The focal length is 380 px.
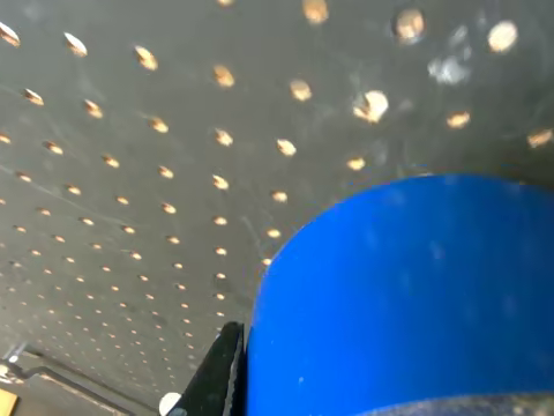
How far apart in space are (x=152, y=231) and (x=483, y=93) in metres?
0.12

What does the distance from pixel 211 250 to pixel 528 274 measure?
4.65 inches

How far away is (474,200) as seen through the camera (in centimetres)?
6.7

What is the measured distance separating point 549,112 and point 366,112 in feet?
0.13

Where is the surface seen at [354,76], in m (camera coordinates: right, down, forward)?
(0.018, -0.031, 0.090)

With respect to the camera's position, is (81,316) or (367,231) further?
(81,316)

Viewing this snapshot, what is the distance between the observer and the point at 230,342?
3.30 inches

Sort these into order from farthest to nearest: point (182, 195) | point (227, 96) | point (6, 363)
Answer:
point (6, 363)
point (182, 195)
point (227, 96)

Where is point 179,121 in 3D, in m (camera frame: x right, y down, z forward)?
(-0.029, -0.025, 0.110)

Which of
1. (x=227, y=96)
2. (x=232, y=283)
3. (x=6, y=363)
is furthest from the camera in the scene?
(x=6, y=363)

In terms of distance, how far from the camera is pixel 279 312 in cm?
6.7

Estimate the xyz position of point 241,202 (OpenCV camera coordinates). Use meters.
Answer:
(-0.012, -0.002, 0.130)

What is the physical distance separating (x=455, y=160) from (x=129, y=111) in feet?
0.30

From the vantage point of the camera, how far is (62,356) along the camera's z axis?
32.1cm

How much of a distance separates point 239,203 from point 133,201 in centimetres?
4.3

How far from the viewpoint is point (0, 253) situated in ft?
0.64

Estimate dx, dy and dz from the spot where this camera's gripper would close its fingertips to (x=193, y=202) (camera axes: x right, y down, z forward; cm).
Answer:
(-2.6, -3.3, 3.6)

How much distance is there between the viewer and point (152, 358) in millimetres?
272

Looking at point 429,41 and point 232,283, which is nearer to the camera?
point 429,41

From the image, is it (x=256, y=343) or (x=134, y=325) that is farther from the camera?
(x=134, y=325)

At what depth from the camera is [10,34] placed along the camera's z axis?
98 mm

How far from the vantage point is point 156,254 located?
0.17m

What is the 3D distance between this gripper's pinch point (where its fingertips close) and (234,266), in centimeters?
6.0

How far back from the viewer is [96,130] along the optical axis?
118mm

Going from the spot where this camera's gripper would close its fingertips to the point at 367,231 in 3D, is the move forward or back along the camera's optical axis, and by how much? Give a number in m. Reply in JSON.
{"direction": "back", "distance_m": 0.032}

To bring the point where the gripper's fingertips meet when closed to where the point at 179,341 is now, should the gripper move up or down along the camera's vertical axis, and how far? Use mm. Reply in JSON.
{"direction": "down", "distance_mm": 53}
